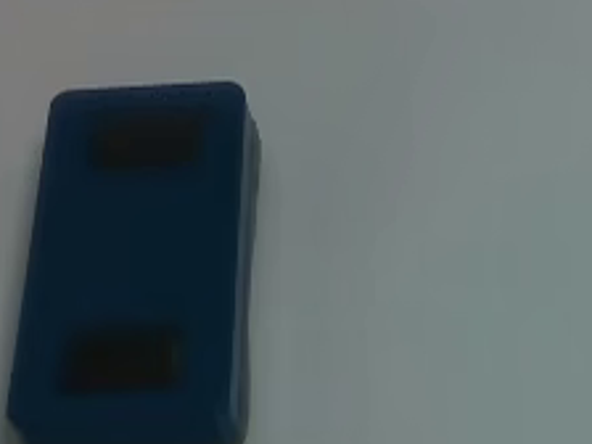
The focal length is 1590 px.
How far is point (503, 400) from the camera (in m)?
0.399
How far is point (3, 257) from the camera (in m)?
0.438
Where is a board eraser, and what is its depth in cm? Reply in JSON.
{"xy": [130, 376], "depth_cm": 38.2}
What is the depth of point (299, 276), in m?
0.429
